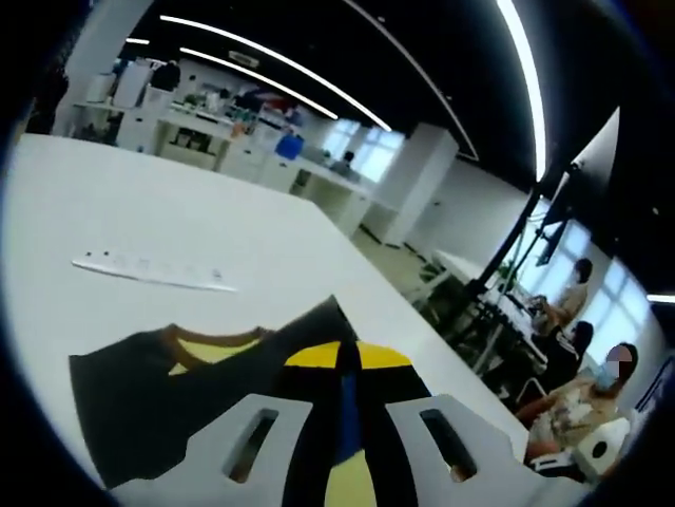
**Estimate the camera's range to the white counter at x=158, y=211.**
33 cm.

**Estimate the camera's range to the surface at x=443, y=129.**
348 cm.

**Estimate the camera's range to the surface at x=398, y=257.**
388 cm.

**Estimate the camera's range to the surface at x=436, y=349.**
45 cm.

